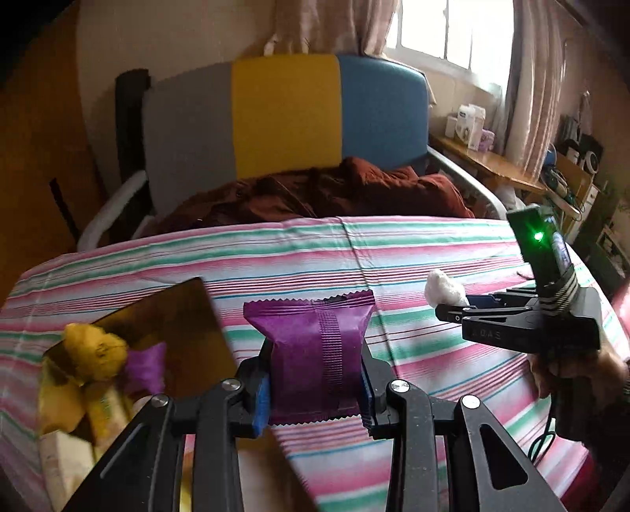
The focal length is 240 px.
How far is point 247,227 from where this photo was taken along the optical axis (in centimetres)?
38.7

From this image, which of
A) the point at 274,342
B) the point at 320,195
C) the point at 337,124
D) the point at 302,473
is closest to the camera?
the point at 274,342

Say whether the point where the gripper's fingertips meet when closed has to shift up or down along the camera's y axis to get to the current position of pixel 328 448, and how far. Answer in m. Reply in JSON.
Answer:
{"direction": "down", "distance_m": 0.112}

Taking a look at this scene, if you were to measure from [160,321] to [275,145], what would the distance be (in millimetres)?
718

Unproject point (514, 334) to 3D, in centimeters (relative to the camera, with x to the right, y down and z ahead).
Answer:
(14.3, 4.2, 12.5)

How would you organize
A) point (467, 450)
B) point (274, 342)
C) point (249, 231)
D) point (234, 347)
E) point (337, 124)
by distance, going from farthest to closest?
1. point (337, 124)
2. point (249, 231)
3. point (234, 347)
4. point (274, 342)
5. point (467, 450)

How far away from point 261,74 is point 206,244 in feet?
2.260

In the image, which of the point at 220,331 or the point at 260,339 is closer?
the point at 220,331

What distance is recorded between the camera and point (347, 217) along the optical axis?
419 millimetres

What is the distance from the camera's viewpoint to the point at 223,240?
1.178 feet

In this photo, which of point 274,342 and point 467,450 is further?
point 274,342

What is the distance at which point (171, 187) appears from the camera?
77.1cm

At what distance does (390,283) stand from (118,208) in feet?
2.598

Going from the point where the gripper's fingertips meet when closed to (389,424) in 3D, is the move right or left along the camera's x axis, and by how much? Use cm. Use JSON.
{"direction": "right", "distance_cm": 2.4}

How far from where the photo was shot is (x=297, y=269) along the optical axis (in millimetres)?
318

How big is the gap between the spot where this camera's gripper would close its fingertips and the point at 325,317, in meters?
0.039

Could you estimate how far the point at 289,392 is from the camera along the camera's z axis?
87 mm

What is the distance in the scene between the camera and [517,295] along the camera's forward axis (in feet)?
0.608

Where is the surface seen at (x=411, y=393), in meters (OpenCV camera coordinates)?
(0.033, 0.039, 0.070)

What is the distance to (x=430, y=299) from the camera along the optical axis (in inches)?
9.66

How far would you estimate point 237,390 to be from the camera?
73 mm

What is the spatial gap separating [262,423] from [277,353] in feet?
0.090

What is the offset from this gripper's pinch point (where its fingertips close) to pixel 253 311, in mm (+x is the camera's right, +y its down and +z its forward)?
(-25, -20, -33)

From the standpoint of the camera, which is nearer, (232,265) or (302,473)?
(302,473)

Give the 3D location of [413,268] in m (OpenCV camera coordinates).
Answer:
(0.144, -0.010, 0.328)

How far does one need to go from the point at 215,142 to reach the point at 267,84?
276 millimetres

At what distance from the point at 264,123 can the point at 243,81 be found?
18.8 cm
